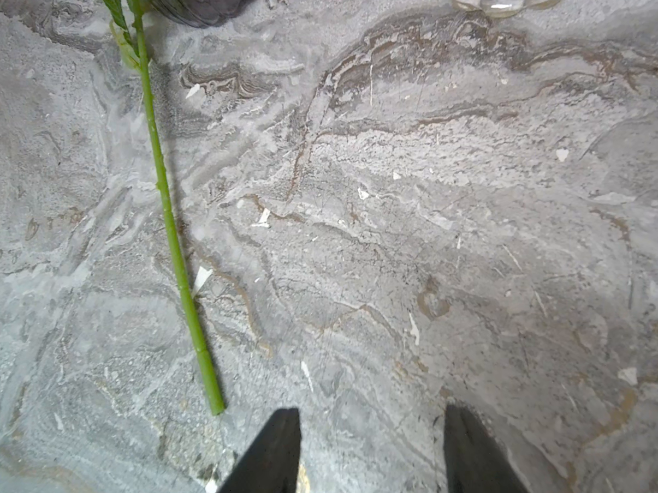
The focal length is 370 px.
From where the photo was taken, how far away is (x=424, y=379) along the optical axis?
15.7 cm

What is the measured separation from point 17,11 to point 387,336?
1.749ft

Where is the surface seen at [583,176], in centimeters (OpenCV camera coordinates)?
(11.2, -2.9, 14.6)

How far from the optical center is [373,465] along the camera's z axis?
0.16 meters

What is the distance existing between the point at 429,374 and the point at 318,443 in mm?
58

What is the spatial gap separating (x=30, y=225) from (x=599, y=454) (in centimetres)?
37.9

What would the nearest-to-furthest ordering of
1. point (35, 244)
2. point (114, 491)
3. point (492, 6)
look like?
1. point (492, 6)
2. point (114, 491)
3. point (35, 244)

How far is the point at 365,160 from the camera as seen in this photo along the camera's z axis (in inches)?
7.71

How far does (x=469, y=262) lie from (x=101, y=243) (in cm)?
24.0

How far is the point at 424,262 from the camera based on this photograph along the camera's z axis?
6.64 inches

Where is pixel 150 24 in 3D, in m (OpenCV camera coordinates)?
(-0.147, -0.176, 0.317)

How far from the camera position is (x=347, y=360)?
0.17m

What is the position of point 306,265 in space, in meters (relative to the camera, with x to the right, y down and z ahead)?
(-0.010, 0.008, 0.196)

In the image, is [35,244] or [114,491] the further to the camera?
[35,244]

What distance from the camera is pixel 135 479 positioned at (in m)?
0.21

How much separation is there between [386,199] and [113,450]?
191 mm

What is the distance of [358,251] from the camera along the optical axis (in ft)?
0.61

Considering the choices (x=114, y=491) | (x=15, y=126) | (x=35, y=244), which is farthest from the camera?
(x=15, y=126)

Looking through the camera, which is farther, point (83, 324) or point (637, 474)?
point (83, 324)

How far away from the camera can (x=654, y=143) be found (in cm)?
13.6

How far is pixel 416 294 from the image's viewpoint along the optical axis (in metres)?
0.17

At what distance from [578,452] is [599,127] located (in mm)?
124
